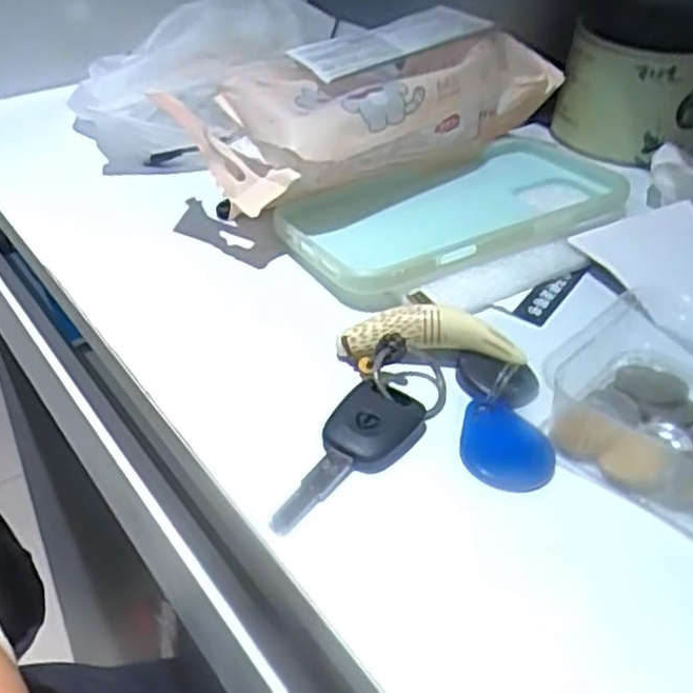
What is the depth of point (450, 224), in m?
0.366
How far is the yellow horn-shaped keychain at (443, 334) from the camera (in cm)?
29.8
